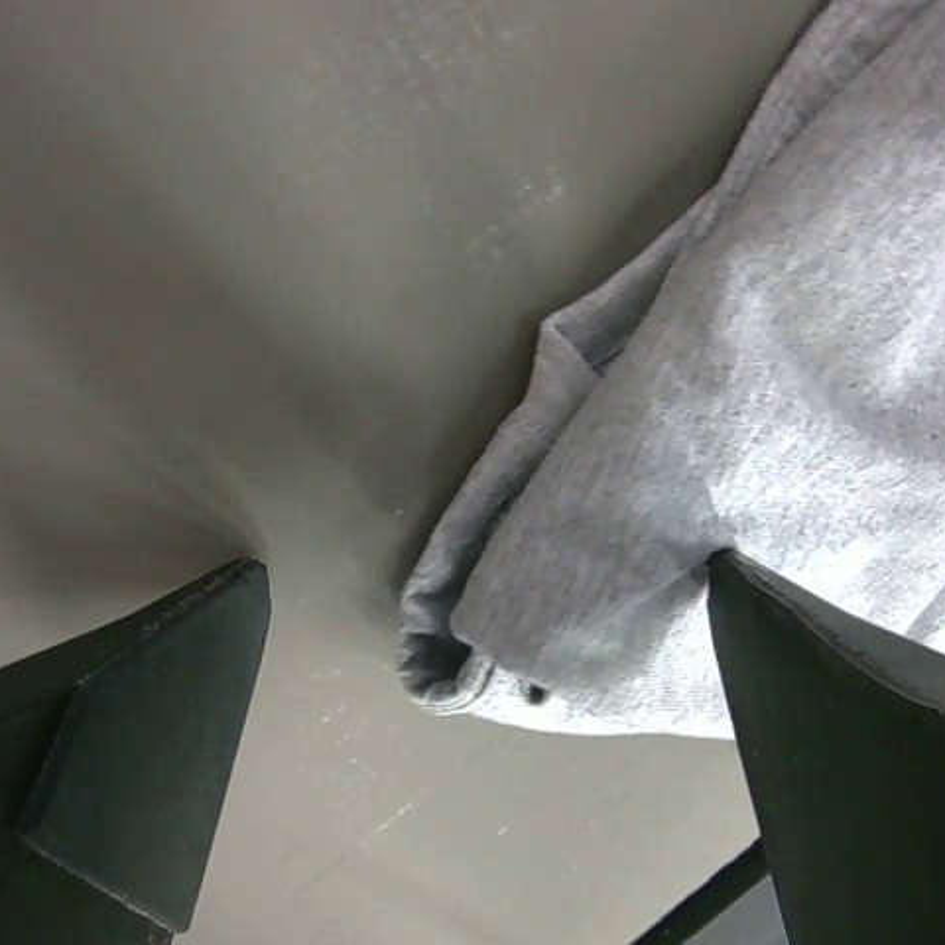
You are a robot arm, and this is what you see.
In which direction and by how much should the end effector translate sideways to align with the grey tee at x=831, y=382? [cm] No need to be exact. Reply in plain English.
6 centimetres right, approximately.

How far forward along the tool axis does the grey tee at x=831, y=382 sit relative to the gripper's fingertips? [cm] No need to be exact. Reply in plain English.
2 centimetres more.

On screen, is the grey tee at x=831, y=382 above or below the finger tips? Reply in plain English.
In the photo, the grey tee at x=831, y=382 is above the finger tips.

